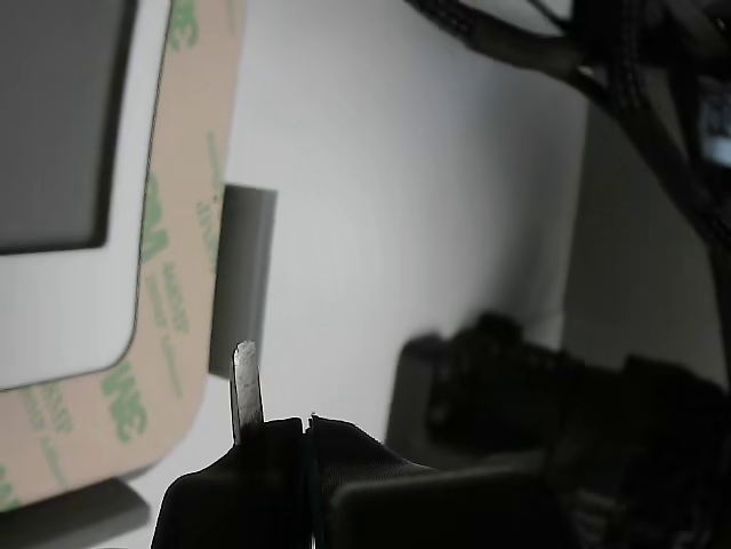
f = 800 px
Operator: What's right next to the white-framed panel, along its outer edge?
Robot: A tan backing with green printing runs along the panel's outer edge.
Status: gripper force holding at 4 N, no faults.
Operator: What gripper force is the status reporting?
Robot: The status reports a gripper force of 4 N.
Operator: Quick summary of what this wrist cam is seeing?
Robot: A dark gripper holding a thin flat metal piece is near a white-framed grey panel with printed tan backing around its edge, with dark cables and equipment on the right.
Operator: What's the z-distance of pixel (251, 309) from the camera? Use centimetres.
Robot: 22.5 cm
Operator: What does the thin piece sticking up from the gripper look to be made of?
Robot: It looks like metal.
